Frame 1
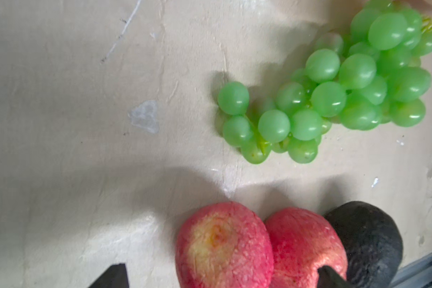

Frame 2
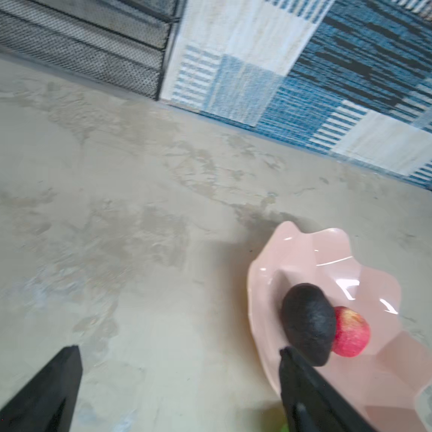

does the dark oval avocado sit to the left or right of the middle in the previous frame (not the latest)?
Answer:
right
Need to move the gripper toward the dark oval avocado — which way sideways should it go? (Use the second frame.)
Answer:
right
